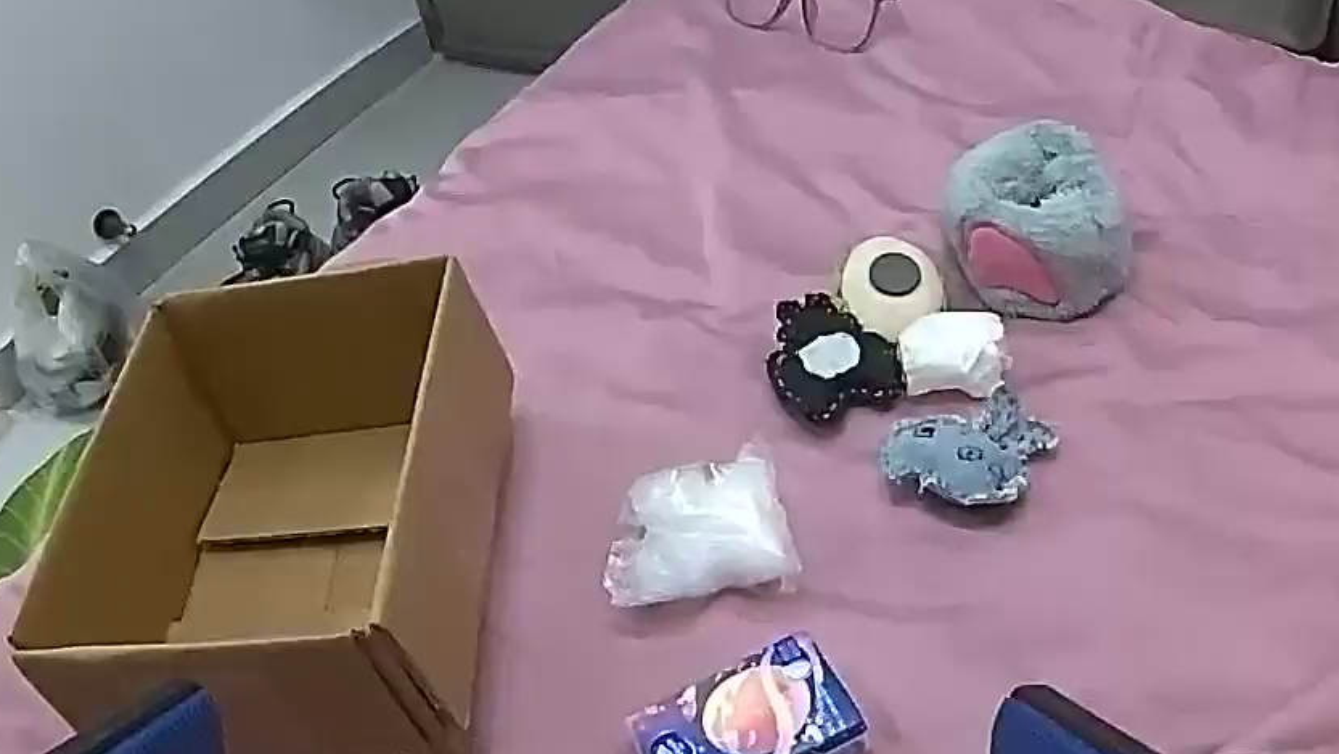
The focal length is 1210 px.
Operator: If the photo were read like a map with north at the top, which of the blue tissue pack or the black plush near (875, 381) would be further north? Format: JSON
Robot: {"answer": "the black plush"}
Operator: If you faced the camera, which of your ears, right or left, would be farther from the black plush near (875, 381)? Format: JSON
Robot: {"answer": "right"}
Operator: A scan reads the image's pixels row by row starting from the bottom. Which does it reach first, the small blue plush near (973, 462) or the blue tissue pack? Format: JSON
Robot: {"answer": "the blue tissue pack"}
